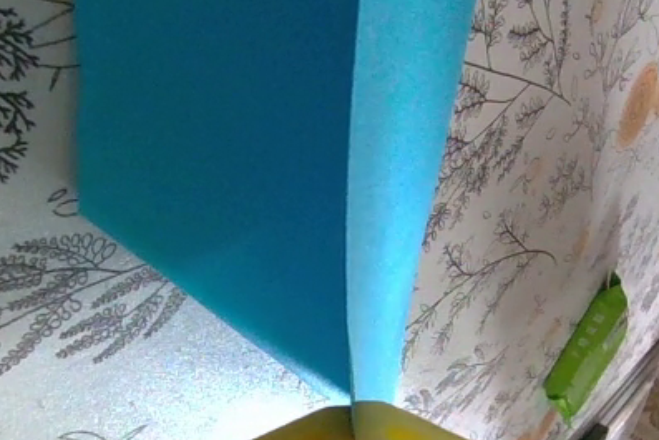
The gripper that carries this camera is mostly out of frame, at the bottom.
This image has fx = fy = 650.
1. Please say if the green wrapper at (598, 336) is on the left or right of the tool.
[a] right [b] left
[a]
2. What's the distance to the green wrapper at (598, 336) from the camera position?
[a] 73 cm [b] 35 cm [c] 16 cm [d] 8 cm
[b]
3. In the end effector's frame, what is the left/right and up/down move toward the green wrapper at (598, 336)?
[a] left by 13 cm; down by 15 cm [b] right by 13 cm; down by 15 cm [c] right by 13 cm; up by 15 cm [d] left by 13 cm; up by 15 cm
[b]
